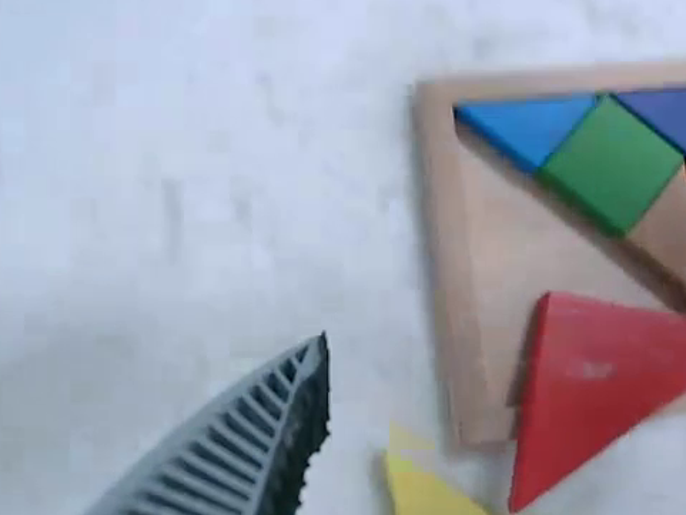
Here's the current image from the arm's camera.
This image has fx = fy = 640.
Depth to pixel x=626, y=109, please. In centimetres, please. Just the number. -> 21.0
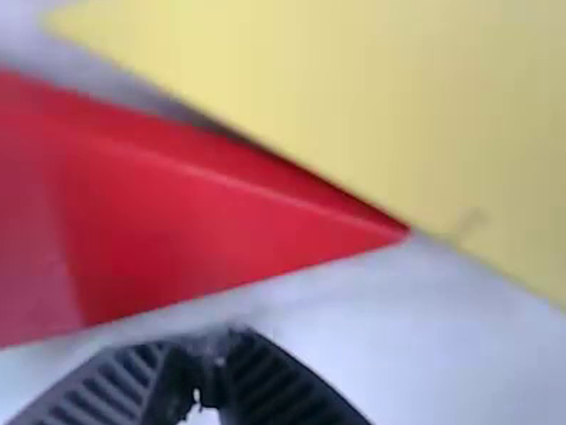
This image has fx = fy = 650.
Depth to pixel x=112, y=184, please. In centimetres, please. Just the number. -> 9.1
